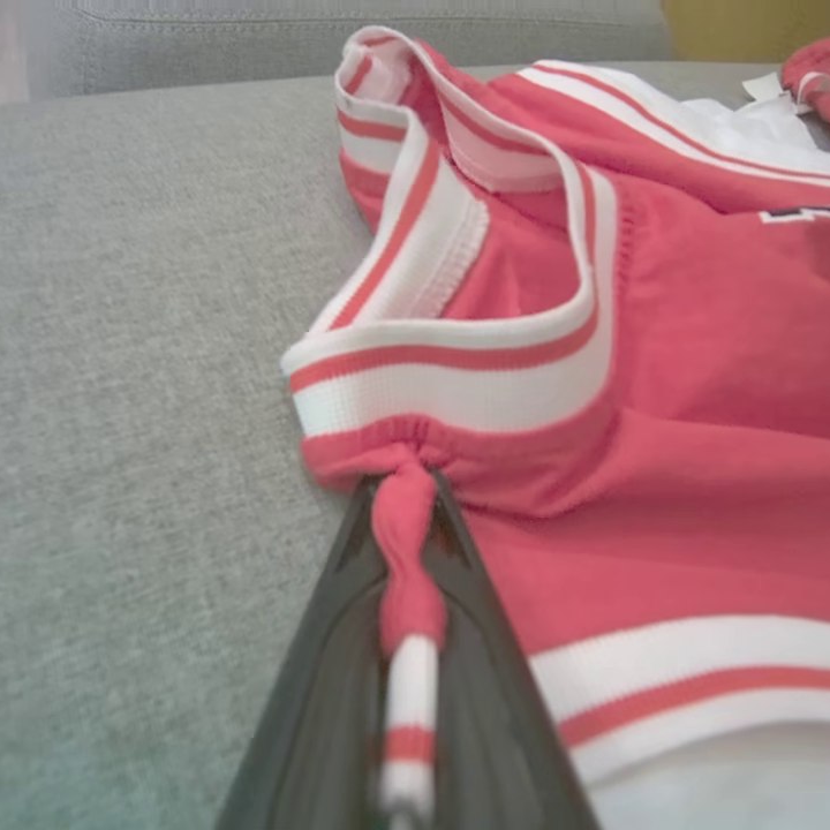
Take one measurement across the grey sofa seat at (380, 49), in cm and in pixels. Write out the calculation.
Physical size: about 54.1 cm
Opposite edges: (28, 49), (670, 49)
Size in pixels = 670 - 28 = 642 px
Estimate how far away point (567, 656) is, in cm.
7.9
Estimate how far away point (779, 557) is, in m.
0.10
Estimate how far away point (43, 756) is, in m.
0.07
